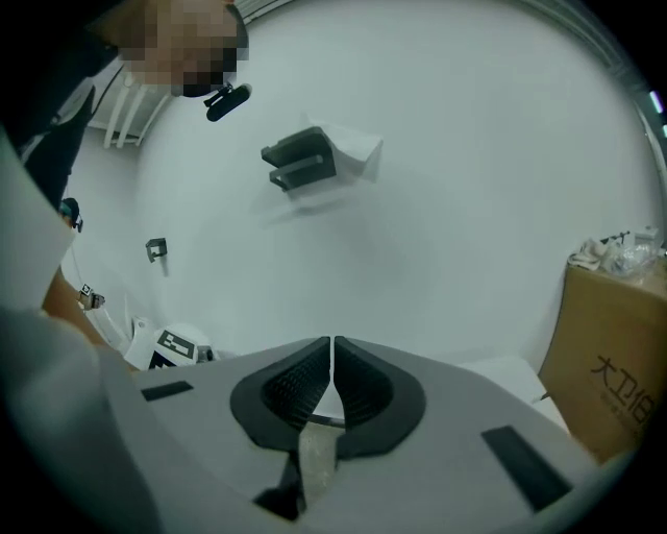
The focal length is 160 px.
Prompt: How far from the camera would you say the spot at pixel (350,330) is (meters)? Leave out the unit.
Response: 0.434

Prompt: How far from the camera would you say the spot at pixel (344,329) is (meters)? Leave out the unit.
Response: 0.439

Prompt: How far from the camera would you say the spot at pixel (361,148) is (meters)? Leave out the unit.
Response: 0.332

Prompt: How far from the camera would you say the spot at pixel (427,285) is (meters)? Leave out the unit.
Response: 0.358

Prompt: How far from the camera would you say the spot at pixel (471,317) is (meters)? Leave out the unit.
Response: 0.336

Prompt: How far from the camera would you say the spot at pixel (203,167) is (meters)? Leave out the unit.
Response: 0.494

